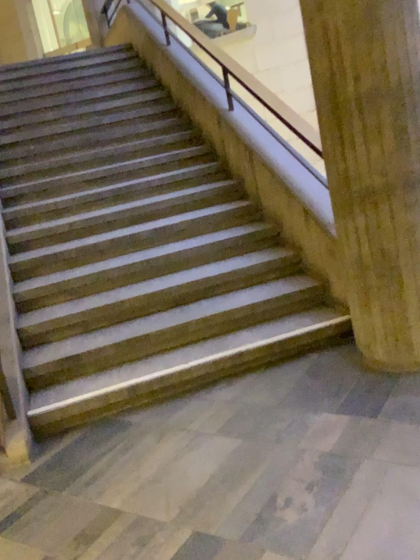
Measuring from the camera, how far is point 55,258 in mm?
4304

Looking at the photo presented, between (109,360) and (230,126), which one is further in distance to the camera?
(230,126)

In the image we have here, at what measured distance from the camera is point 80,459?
9.56 ft

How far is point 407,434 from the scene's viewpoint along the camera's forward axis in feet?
8.44

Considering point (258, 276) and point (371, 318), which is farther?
point (258, 276)

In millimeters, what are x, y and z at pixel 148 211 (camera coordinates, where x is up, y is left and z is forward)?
(557, 498, 4780)

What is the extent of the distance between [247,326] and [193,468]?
1.26 m

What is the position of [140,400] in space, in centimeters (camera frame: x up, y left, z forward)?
(-67, 39, 337)

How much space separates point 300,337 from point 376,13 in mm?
1820

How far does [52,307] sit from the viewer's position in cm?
390

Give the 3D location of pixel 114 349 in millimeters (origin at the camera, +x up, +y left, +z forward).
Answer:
(-424, 585, 3668)

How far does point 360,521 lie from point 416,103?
6.15ft

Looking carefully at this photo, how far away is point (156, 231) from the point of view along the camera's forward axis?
455 cm

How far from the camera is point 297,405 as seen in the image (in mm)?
3002

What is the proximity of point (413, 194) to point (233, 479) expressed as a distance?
1.59m

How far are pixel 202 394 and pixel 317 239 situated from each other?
125 cm

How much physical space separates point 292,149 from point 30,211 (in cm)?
213

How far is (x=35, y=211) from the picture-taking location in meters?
4.74

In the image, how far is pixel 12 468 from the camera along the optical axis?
293 centimetres

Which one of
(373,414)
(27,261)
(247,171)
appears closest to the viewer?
(373,414)

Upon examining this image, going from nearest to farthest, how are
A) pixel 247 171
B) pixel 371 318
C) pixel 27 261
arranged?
pixel 371 318 < pixel 27 261 < pixel 247 171

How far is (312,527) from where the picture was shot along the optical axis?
84.6 inches
